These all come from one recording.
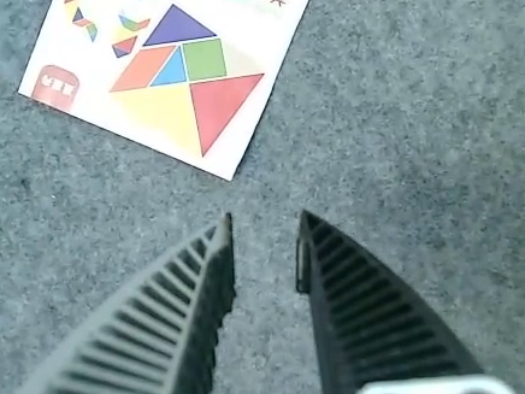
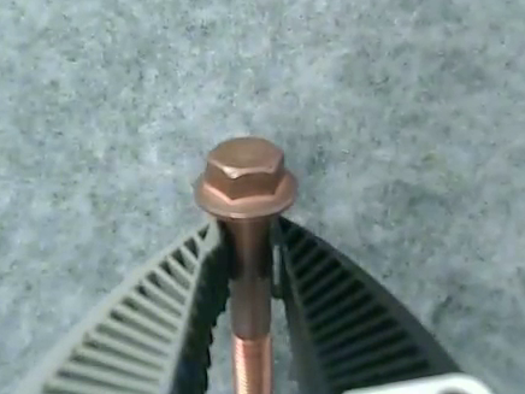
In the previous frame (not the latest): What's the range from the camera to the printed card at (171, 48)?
Depth: 225 millimetres.
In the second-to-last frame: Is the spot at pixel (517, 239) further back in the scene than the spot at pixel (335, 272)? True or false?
true
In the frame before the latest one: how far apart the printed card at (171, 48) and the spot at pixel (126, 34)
I'd say 19 millimetres.
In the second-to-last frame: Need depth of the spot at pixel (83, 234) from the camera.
It's roughly 236 millimetres from the lens.
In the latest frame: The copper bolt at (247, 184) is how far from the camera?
I'd say 111 millimetres.
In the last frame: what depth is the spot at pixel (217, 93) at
148 millimetres or so.
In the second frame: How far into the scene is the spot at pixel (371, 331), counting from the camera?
It's 90 millimetres away.
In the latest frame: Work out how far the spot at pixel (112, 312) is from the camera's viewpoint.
The camera is 97 millimetres from the spot at pixel (112, 312).
